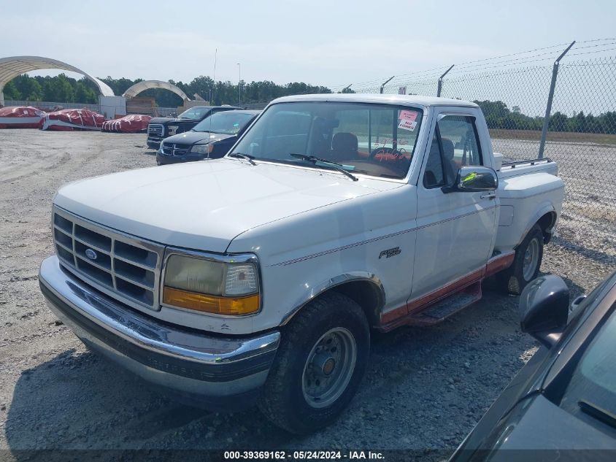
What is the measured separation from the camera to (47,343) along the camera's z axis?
157 inches

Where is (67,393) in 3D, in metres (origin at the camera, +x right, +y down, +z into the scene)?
(-1.63, 1.10, 3.37)

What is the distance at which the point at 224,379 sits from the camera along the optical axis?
2433 mm

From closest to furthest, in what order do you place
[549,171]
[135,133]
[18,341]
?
1. [18,341]
2. [549,171]
3. [135,133]

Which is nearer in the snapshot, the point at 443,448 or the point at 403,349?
the point at 443,448

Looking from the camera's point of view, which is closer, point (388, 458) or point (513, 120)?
point (388, 458)

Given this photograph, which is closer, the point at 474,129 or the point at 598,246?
the point at 474,129

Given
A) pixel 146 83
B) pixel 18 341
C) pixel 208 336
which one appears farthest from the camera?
pixel 146 83

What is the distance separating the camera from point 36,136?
24382 mm

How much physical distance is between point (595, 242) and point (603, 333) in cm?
676

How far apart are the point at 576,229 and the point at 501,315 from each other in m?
4.36

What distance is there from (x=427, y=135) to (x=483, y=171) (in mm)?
494

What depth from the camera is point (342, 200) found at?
9.98 feet

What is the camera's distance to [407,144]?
149 inches

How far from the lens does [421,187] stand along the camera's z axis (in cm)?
357

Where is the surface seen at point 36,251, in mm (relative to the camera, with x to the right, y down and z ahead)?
(-3320, 250, 6084)

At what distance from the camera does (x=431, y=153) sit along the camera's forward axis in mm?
3809

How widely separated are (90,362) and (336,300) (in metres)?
2.07

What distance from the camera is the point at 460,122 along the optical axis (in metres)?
4.31

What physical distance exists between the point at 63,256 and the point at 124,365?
113 centimetres

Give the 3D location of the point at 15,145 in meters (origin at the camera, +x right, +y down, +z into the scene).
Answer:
(-11.51, -3.36, 19.57)

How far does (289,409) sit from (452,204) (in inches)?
78.8

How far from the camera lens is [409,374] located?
382cm
